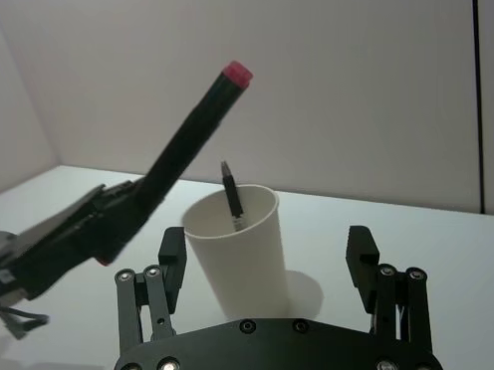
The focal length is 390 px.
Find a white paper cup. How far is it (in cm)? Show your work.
Pixel: (243, 262)
Opposite edges: (198, 257), (282, 249)
Span in pixels = sqrt((282 - 198)^2 + (257 - 249)^2) = 84 px
True span ≈ 7.3 cm
Distance = focal length * true span / span in pixels = 390 * 7.3 / 84 = 33.9 cm
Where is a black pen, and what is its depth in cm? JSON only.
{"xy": [227, 179], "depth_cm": 37.3}
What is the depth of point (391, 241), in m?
0.430
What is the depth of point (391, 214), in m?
0.477
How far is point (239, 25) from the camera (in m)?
0.517
